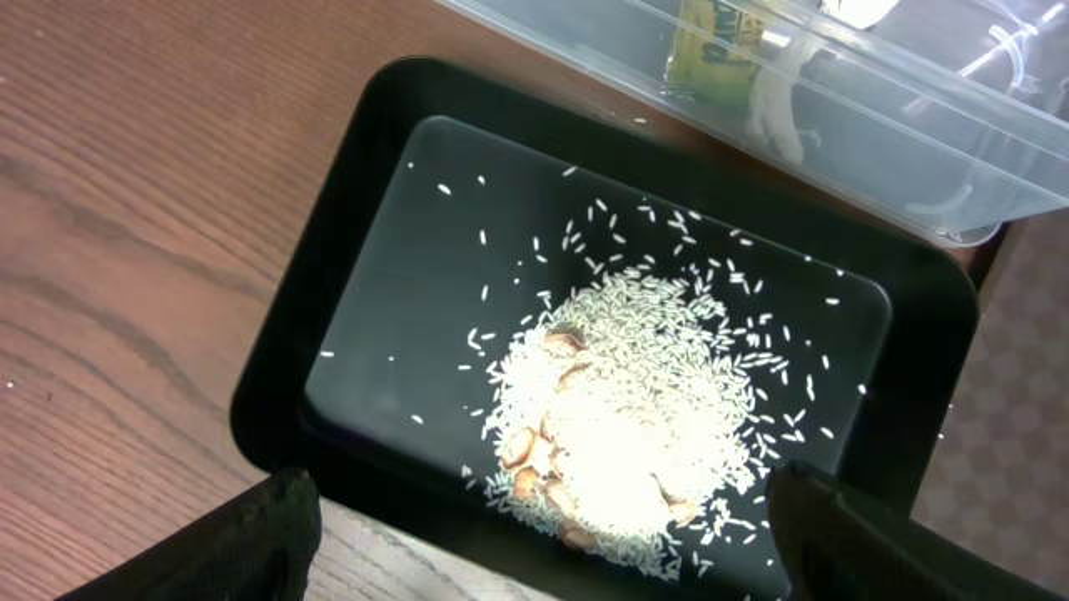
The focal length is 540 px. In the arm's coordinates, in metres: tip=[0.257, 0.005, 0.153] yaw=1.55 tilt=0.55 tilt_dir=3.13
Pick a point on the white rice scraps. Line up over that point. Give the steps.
White rice scraps: pixel (618, 416)
Spot straight below the gripper: (536, 404)
Offset right in the picture ≈ 0.039 m
Offset up in the picture ≈ -0.005 m
Picture right, in the arm's axes = (cos(yaw), sin(yaw)) = (cos(1.55), sin(1.55)) = (0.021, 1.000)
Picture up, in the arm's axes = (-sin(yaw), cos(yaw)) = (-1.000, 0.021)
Move = offset right × picture right + offset up × picture up = 0.039 × (0.021, 1.000) + (-0.005) × (-1.000, 0.021) = (0.006, 0.039) m
Target = tip + move = (0.257, 0.005) + (0.006, 0.039) = (0.263, 0.044) m
Distance to move = √(0.006² + 0.039²) = 0.039 m
Already lined up (within 0.02 m)? 0.039 ≥ 0.02, so no
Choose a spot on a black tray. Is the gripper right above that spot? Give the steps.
Black tray: pixel (286, 384)
Spot straight below the gripper: (536, 404)
Offset right in the picture ≈ -0.116 m
Offset up in the picture ≈ 0.008 m
Picture right, in the arm's axes = (cos(yaw), sin(yaw)) = (cos(1.55), sin(1.55)) = (0.021, 1.000)
Picture up, in the arm's axes = (-sin(yaw), cos(yaw)) = (-1.000, 0.021)
Move = offset right × picture right + offset up × picture up = -0.116 × (0.021, 1.000) + 0.008 × (-1.000, 0.021) = (-0.010, -0.116) m
Target = tip + move = (0.257, 0.005) + (-0.010, -0.116) = (0.247, -0.111) m
Distance to move = √((-0.010)² + (-0.116)²) = 0.116 m
Lined up (within 0.02 m)? 0.116 ≥ 0.02, so no
